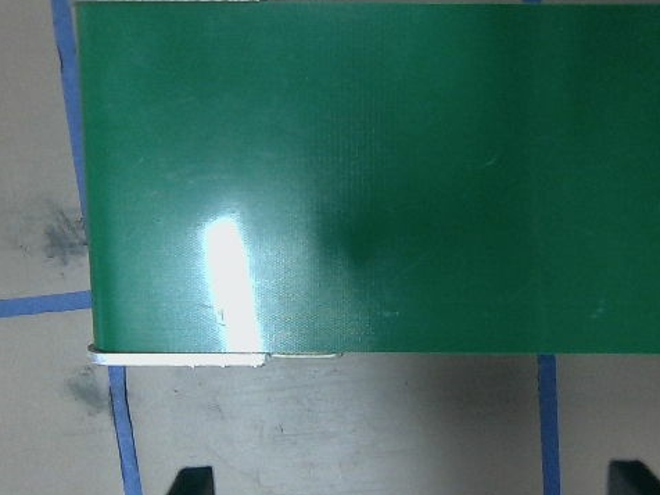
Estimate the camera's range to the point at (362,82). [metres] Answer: 0.269 metres
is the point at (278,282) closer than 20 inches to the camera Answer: yes
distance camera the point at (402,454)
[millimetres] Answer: 366 millimetres
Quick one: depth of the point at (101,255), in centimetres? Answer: 28.5 centimetres
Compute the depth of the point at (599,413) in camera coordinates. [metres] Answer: 0.357 metres
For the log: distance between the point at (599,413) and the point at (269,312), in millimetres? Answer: 204 millimetres
